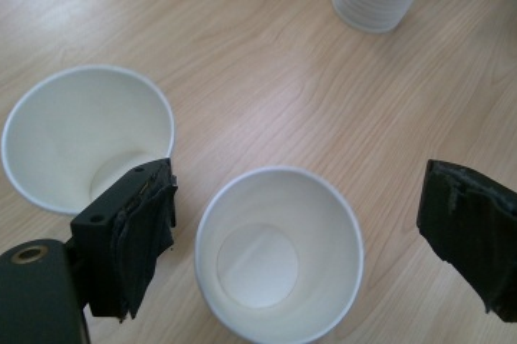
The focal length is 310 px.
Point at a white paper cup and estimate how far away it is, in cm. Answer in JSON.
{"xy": [89, 126], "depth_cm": 17.8}
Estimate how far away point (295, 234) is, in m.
0.20
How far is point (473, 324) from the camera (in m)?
0.21
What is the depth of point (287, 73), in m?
0.27
